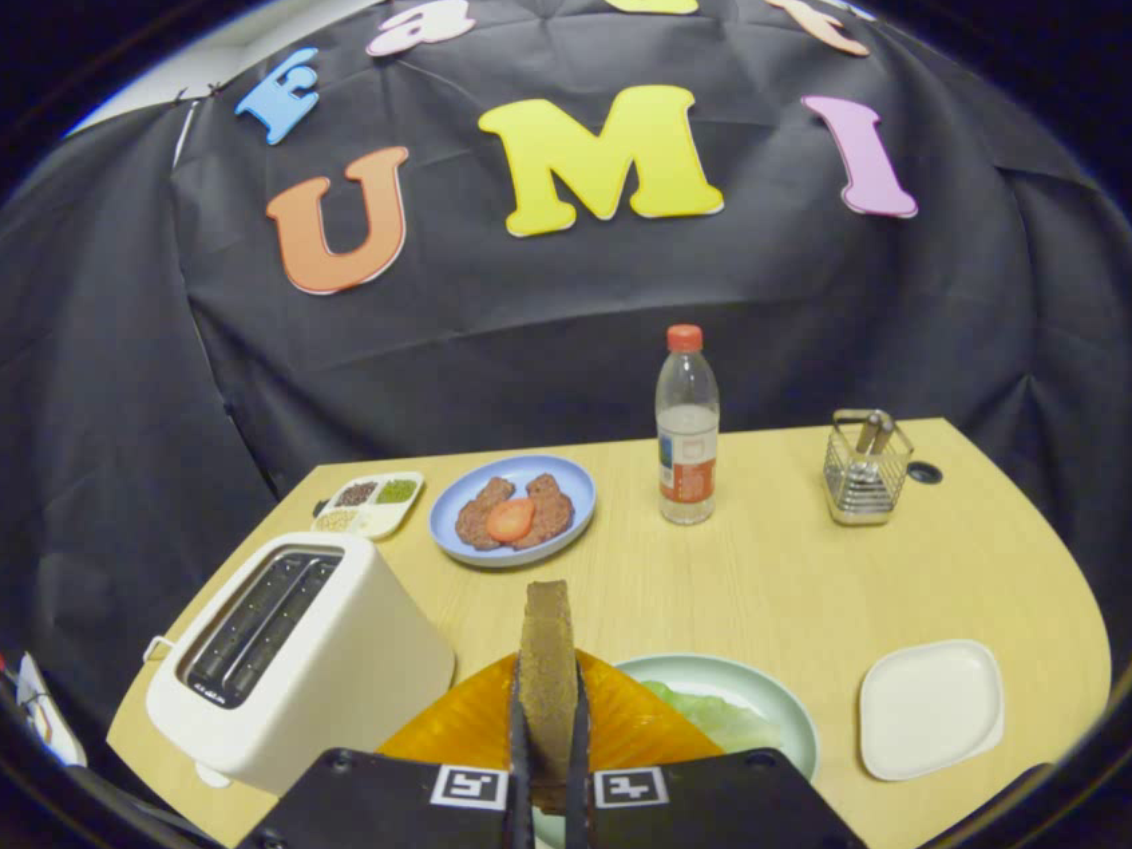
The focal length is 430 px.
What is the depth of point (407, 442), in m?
0.846
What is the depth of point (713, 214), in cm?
55.4
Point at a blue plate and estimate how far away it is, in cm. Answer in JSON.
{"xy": [518, 468], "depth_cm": 62.1}
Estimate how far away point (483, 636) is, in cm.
37.5
